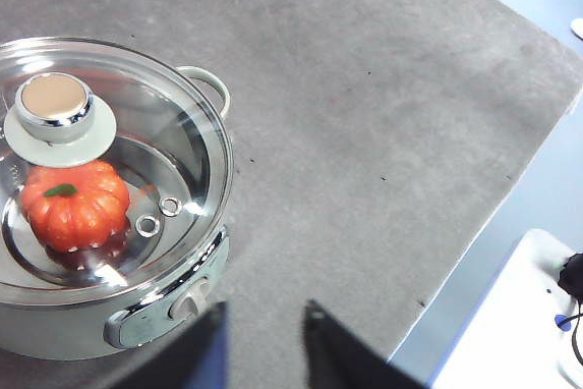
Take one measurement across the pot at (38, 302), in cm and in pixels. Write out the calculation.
Actual size ≈ 26.7 cm
Edges: (82, 39), (82, 357)
Size in the image = 357 - 39 = 318 px
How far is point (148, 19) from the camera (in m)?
0.63
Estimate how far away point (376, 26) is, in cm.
71.4
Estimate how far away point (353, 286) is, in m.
0.49
